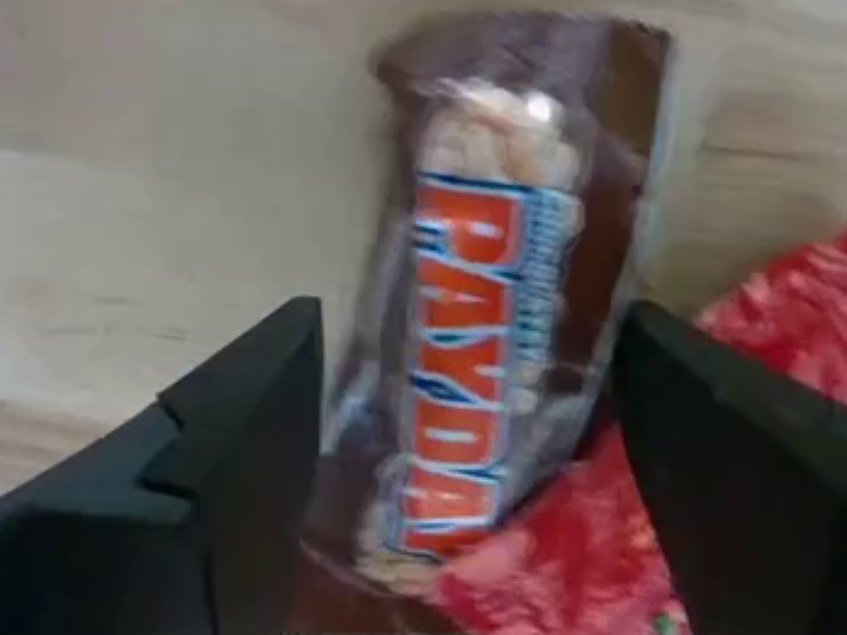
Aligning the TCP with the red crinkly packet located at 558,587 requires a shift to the right.
